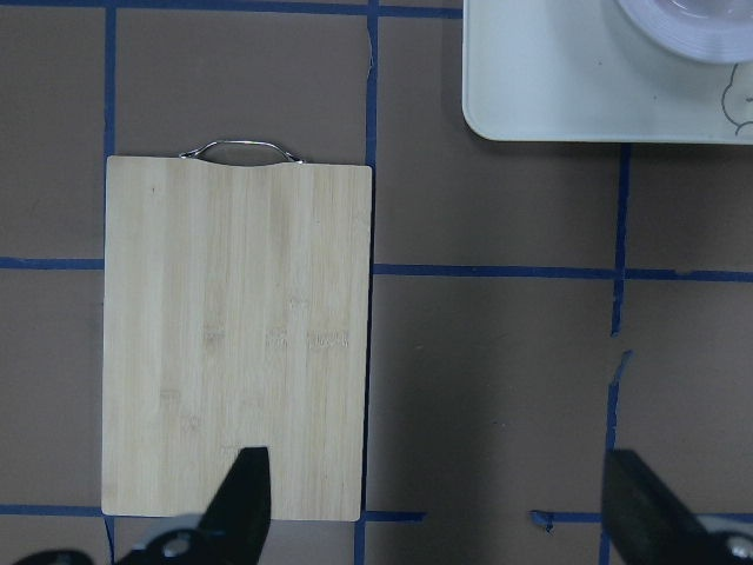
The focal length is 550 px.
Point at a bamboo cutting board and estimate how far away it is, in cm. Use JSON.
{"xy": [237, 265], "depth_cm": 50.4}
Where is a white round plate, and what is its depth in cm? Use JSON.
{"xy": [704, 30], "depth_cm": 51.0}
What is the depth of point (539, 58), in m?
0.51
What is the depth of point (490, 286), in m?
0.52
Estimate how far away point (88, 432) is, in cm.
51.8
